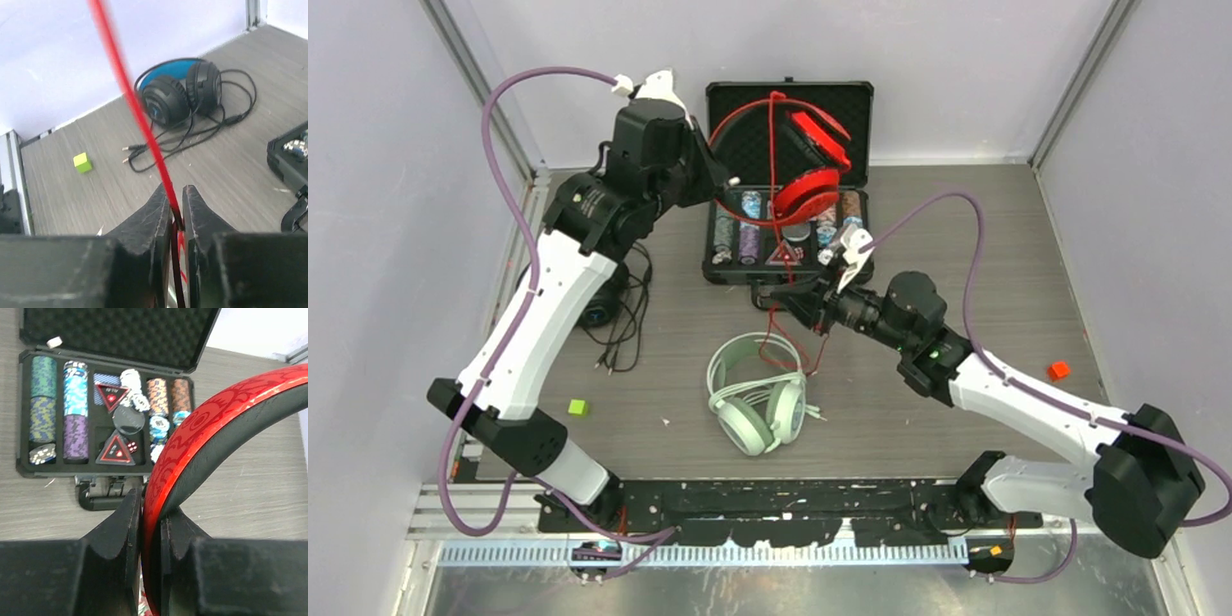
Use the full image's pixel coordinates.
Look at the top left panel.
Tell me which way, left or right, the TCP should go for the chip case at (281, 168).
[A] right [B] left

A

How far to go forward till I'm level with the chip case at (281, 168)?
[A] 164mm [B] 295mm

A

